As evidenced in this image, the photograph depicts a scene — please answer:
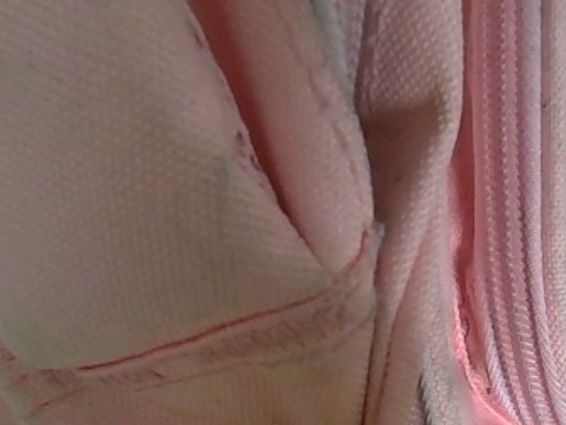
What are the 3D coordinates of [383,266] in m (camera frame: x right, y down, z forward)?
(0.013, 0.007, 0.085)

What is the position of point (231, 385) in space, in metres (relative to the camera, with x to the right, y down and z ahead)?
(-0.007, 0.023, 0.087)

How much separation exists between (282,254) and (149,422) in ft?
0.11

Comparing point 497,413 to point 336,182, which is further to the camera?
point 497,413

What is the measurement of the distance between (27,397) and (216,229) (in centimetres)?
4.4

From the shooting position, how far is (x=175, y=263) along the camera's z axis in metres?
0.08

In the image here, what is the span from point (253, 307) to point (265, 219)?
0.01 m

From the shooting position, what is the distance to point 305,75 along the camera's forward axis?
0.08 meters

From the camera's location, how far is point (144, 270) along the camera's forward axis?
3.33 inches

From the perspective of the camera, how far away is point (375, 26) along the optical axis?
0.09 metres

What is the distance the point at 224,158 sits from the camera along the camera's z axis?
0.08 m

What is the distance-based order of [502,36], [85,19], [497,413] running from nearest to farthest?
[85,19] < [502,36] < [497,413]

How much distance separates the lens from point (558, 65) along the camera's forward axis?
0.379ft

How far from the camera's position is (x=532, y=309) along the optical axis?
0.395 feet

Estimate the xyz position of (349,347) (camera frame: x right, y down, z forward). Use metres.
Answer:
(0.008, 0.017, 0.080)

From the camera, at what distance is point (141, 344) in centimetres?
8.9

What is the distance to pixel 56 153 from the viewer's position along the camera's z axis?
83mm

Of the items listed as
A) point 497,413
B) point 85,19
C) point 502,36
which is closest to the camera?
point 85,19

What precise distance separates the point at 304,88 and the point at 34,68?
0.03 metres

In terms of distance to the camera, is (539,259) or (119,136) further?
(539,259)

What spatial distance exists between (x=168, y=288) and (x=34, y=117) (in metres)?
0.03

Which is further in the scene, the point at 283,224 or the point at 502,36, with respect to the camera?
the point at 502,36
